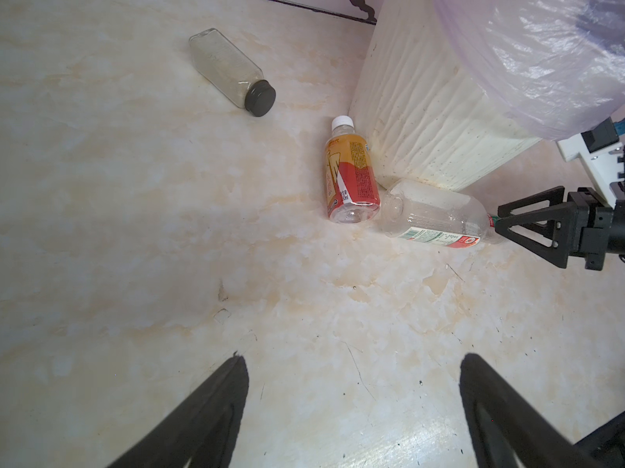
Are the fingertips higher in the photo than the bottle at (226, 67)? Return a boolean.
false

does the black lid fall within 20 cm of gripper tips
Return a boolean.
false

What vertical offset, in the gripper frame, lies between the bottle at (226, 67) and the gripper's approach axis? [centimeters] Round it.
up by 11 cm

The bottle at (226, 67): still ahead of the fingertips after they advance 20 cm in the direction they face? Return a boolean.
true

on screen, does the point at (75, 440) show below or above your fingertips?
below

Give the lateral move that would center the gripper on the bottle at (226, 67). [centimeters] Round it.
left by 15 cm

